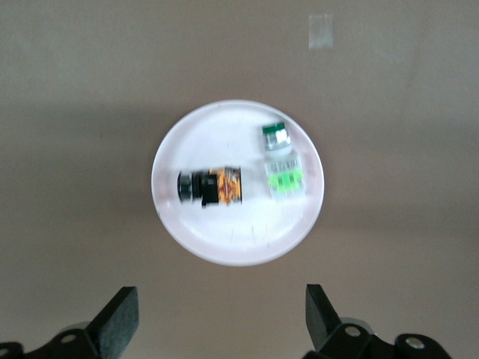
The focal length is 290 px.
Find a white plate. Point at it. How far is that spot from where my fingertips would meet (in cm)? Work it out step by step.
Where the fingertips would meet: at (223, 292), depth ~ 16.4 cm
White plate: at (251, 232), depth ~ 34.4 cm
Forward = object depth - fingertip depth = 34.4 - 16.4 = 18.0 cm
Right of the fingertips ~ 2.2 cm
Down from the fingertips ~ -0.4 cm
Distance = sqrt(forward**2 + right**2 + down**2) = sqrt(18.0**2 + 2.2**2 + (-0.4)**2) = 18.1 cm
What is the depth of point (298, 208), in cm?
33.0
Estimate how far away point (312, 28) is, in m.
0.278
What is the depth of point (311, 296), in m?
0.135
